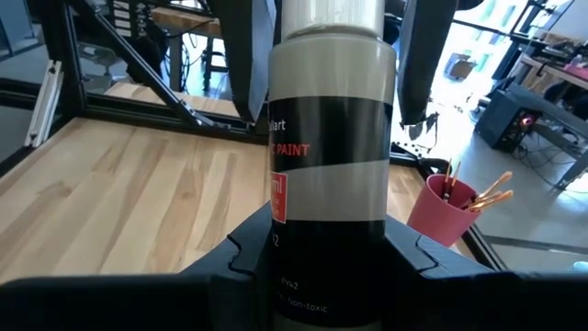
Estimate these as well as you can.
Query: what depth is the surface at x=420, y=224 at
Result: Close to 16.1 inches.
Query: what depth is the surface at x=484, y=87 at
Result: Close to 155.2 inches.
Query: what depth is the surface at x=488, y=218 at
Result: Close to 82.2 inches.
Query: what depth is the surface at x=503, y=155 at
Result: Close to 118.6 inches.
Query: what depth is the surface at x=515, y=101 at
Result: Close to 114.2 inches.
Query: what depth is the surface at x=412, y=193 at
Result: Close to 23.7 inches.
